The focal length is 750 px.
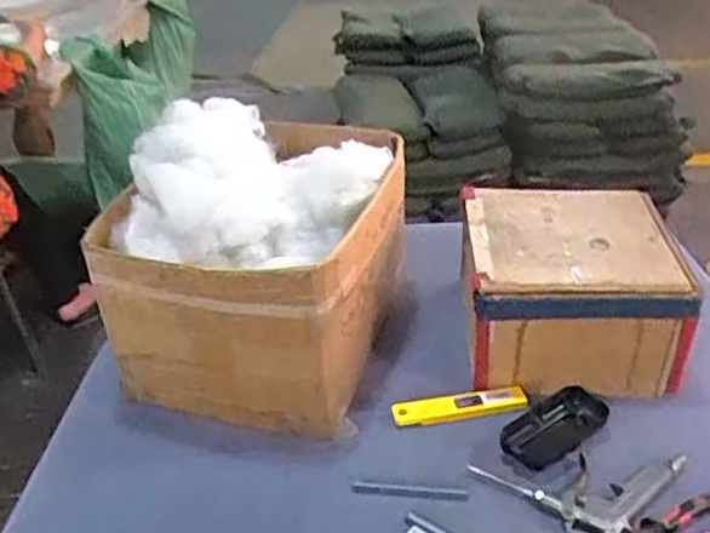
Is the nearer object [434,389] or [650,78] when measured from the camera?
[434,389]

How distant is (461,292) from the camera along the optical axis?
2.914 ft

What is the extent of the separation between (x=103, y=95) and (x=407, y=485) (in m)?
2.00

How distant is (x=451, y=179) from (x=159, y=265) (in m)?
1.29

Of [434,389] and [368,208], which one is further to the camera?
[434,389]

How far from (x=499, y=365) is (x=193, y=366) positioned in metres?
0.30

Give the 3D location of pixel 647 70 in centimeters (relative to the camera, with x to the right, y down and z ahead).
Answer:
(70.0, -46.8, 178.9)

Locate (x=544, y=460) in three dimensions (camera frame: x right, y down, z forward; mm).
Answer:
(173, 177, 682)

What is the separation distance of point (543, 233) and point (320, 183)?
241 millimetres

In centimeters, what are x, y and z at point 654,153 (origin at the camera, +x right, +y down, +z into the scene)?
(76.0, -28.7, 189.4)

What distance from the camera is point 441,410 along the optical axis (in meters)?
0.74

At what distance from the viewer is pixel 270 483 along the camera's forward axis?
0.70 meters

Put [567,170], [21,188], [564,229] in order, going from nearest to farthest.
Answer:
[564,229]
[567,170]
[21,188]

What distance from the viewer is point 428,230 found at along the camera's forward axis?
1.07 metres

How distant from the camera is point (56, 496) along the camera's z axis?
0.68m

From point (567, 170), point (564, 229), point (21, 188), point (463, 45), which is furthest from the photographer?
point (21, 188)

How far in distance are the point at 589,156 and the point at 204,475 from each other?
136.5 cm

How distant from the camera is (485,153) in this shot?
186.9 cm

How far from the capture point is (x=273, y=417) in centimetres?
73.1

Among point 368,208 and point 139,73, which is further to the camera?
point 139,73

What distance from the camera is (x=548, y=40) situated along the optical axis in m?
1.93

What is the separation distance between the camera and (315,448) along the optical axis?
2.385 ft

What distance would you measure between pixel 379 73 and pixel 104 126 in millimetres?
1060
